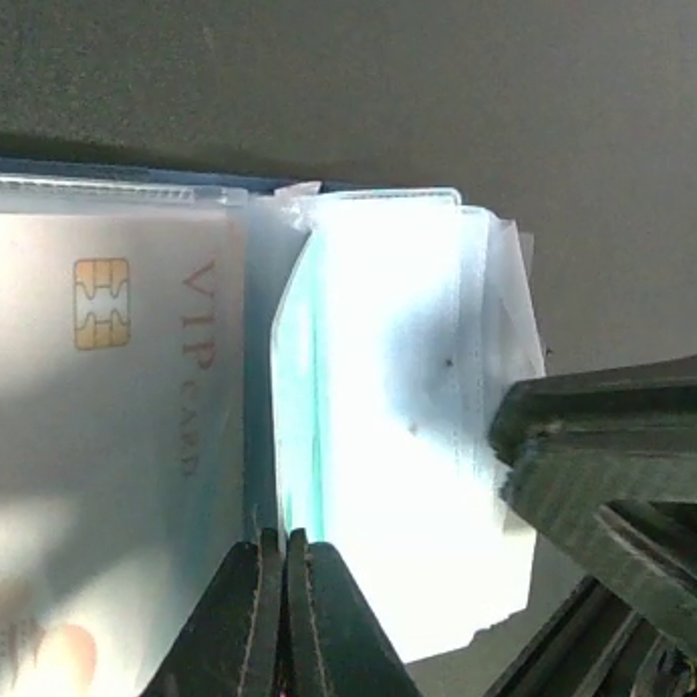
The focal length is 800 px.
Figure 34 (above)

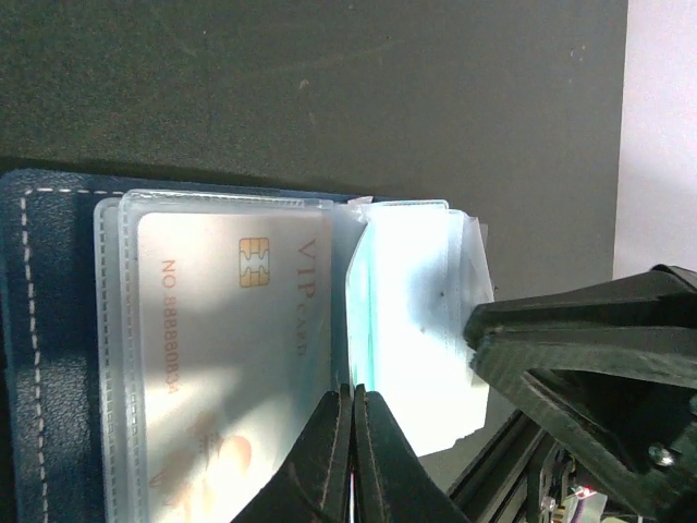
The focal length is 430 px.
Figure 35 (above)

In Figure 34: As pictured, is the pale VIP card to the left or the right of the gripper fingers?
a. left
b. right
a. left
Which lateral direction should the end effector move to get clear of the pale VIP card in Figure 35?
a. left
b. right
b. right
